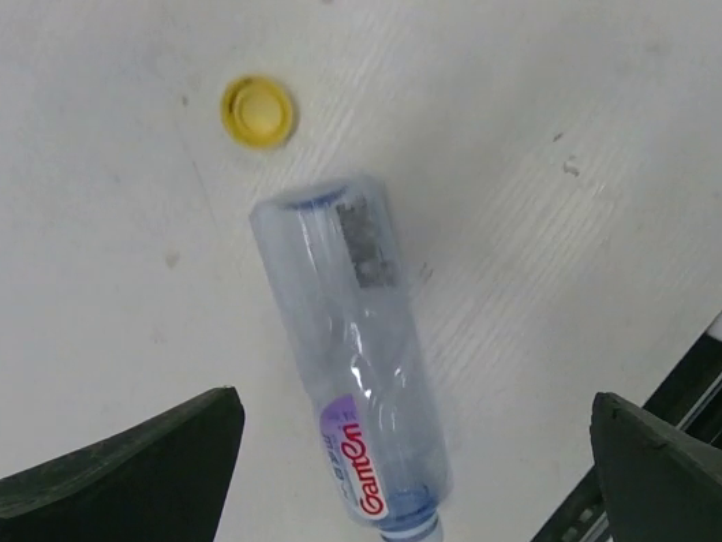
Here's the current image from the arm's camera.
Input: Printing this photo line by line beginning at the top, would the bottle at 324,232 start printing earlier than the small yellow cap at 258,115?
Output: no
Input: If the gripper's shell got scuffed by the small yellow cap at 258,115, which side, left or right in the camera's view, would the scuff most likely be on?
Output: left
